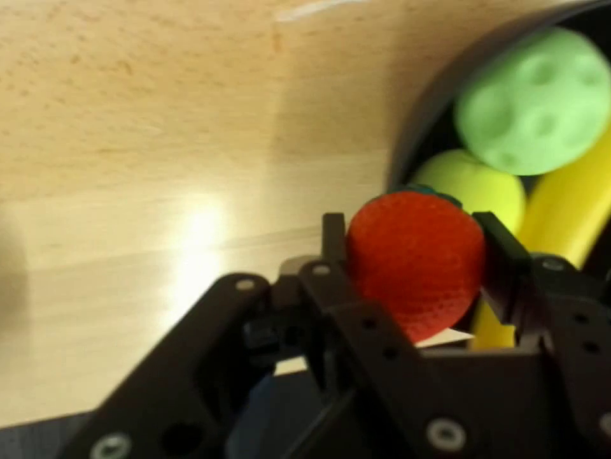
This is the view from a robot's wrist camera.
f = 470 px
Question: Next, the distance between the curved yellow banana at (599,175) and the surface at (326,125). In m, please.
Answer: 0.141m

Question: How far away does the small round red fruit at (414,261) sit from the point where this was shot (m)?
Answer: 0.133m

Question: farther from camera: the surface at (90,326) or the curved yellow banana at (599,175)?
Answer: the surface at (90,326)

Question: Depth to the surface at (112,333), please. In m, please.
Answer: 0.299m

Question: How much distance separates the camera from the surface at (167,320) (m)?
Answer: 0.298m

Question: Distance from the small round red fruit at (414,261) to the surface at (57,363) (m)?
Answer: 0.266m

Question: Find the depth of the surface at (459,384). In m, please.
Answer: 0.083m

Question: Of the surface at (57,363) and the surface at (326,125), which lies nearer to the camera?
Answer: the surface at (326,125)

